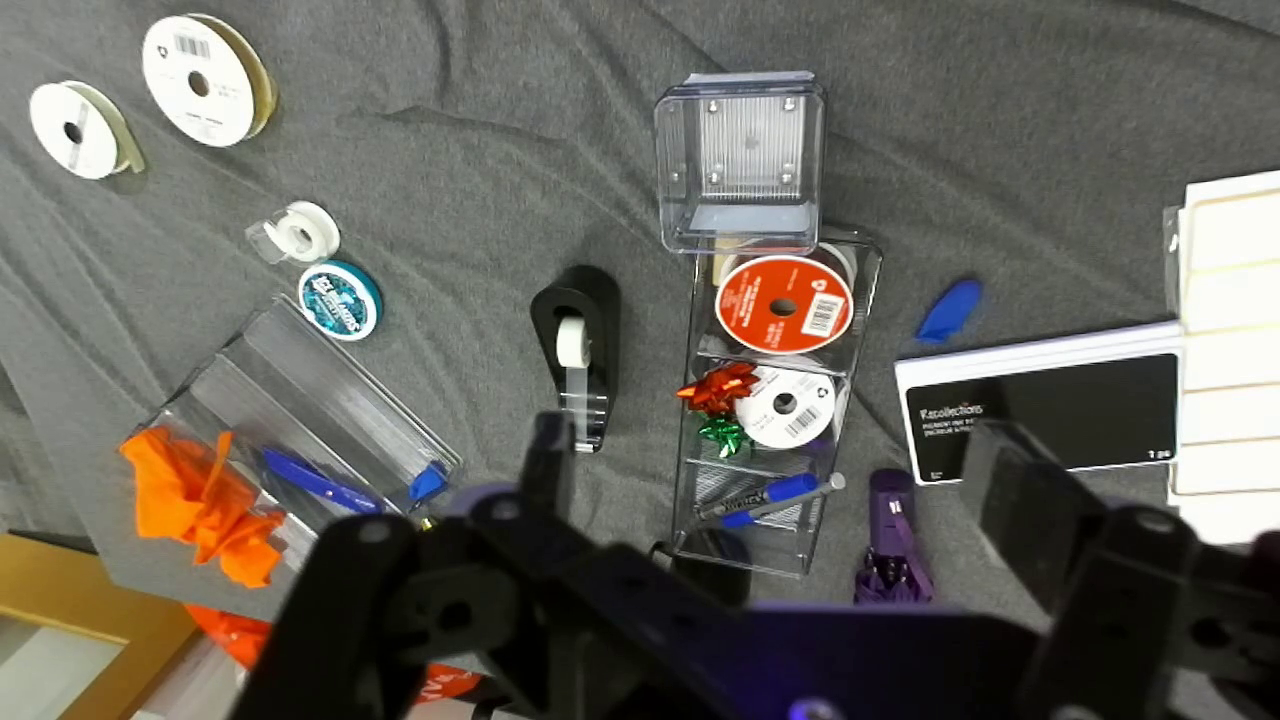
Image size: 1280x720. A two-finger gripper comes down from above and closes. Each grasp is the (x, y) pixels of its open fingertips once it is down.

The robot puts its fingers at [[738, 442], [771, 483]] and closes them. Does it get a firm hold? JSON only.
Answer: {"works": false, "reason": "finger_hits_object"}

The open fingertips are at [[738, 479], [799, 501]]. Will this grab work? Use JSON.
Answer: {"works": true}

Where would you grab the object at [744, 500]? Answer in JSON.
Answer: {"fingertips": [[747, 466], [779, 517]]}

